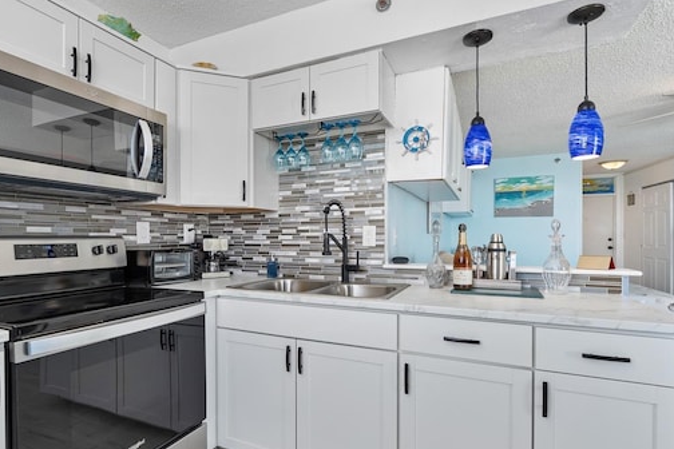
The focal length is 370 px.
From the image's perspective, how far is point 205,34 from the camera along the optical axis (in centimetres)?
245

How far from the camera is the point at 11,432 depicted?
1.01 m

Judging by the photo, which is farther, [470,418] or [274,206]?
[274,206]

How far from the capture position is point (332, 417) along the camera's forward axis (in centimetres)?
163

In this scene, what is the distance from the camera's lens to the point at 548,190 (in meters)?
6.09

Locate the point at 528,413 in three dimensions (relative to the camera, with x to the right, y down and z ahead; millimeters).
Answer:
(677, 673, 1364)

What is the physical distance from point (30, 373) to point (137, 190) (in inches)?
36.6

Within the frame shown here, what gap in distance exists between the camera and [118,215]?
2.07 m

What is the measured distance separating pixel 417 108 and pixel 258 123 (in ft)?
3.10

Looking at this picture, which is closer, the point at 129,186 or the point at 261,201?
the point at 129,186

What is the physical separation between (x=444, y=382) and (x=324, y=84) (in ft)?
5.19

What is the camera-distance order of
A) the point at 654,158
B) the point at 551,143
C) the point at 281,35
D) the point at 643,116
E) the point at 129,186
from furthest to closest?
the point at 654,158 > the point at 551,143 > the point at 643,116 > the point at 281,35 > the point at 129,186

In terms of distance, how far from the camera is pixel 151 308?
149 cm

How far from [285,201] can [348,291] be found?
779 millimetres

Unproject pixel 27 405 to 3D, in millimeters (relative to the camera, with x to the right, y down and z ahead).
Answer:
(-927, 542, 1043)

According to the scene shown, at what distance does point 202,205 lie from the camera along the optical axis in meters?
2.14

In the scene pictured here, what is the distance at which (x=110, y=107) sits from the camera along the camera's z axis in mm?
1637

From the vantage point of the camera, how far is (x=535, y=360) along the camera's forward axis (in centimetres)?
136

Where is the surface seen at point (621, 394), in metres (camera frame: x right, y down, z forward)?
(0.92, 0.56, 1.27)

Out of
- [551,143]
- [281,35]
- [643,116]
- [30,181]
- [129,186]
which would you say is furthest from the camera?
[551,143]

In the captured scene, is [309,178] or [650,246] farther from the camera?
[650,246]

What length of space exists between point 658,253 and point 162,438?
8112 mm

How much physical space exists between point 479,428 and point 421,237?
7.49 feet
